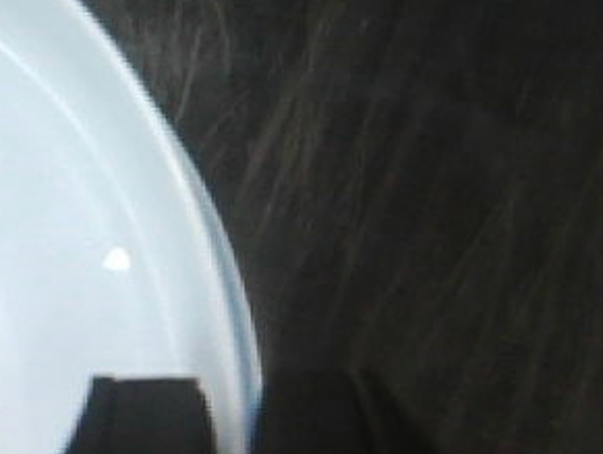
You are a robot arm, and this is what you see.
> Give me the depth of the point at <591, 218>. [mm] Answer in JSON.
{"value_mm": 192}
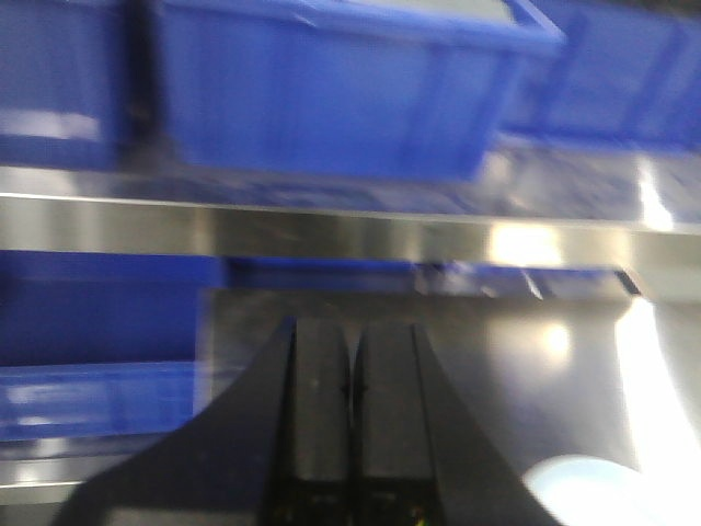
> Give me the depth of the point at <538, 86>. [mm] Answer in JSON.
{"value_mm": 686}
